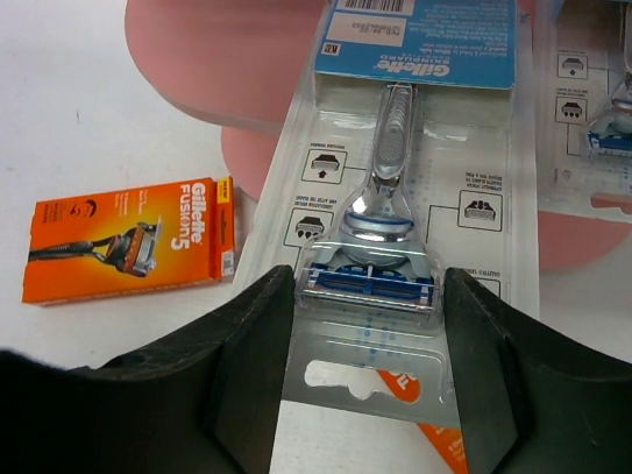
How long does the orange pack seen at column 158, row 237 measure from end to end (cm)? Number only.
=> 19.3
I'd like the distance from the camera to the orange pack seen at column 158, row 237. (in cm) Number only.
=> 41.9
